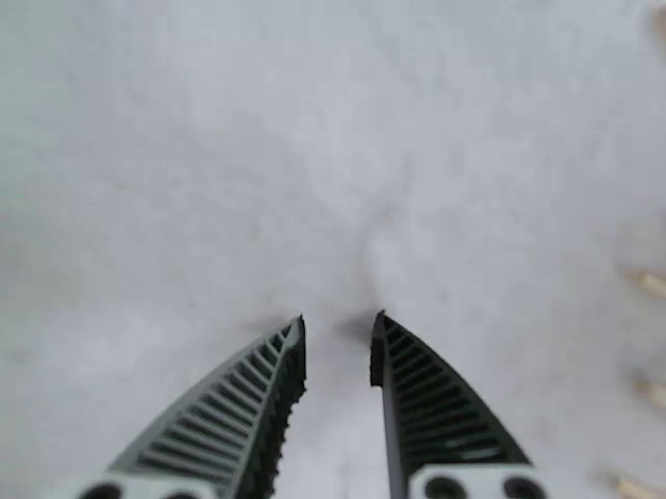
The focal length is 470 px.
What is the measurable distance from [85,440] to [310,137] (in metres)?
0.109

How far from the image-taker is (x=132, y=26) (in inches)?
4.32

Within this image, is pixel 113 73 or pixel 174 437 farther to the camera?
pixel 113 73

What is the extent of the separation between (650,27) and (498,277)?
0.068 m

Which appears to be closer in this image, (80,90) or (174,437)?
(174,437)

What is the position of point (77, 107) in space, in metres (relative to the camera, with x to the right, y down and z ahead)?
(-0.062, -0.035, 0.114)

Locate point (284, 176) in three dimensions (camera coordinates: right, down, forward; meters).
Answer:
(-0.012, -0.019, 0.118)

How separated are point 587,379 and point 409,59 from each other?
0.099 metres

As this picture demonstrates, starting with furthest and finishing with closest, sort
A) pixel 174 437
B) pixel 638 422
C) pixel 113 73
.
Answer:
pixel 638 422
pixel 113 73
pixel 174 437

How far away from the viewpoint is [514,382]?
0.132 m

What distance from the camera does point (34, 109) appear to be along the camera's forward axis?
115 millimetres

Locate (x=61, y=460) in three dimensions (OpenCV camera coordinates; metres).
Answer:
(-0.081, 0.062, 0.140)

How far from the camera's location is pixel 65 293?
0.127 m

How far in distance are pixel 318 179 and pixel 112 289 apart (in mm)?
63

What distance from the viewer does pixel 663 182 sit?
11.7 cm

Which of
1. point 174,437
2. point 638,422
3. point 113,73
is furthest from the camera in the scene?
point 638,422

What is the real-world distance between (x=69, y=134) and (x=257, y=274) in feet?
0.189

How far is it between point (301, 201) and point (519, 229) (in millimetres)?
56

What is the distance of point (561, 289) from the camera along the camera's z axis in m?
0.125

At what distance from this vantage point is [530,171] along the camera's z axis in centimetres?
11.7

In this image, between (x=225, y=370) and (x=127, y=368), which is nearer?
(x=225, y=370)

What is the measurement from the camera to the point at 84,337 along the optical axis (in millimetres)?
130

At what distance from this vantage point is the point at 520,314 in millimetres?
127
